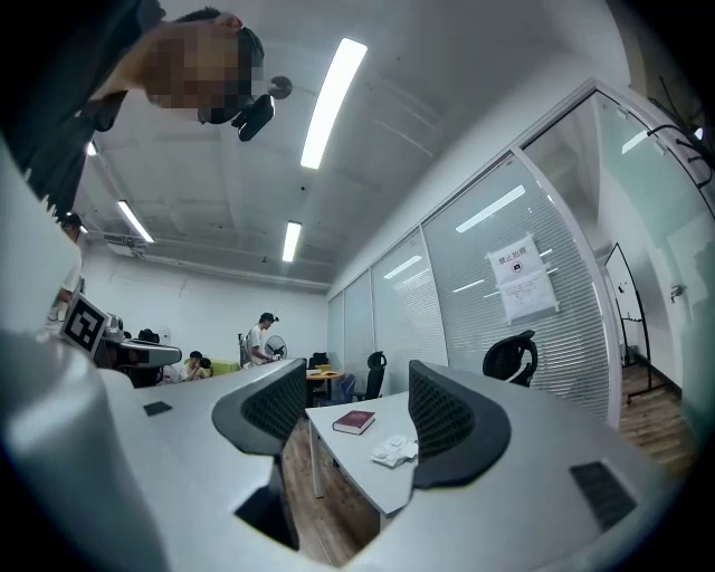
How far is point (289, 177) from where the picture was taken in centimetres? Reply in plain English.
Around 240 centimeters.
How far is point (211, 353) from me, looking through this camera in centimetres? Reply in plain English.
It's 293 centimeters away.
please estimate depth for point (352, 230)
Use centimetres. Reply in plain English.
Somewhere near 348 centimeters.
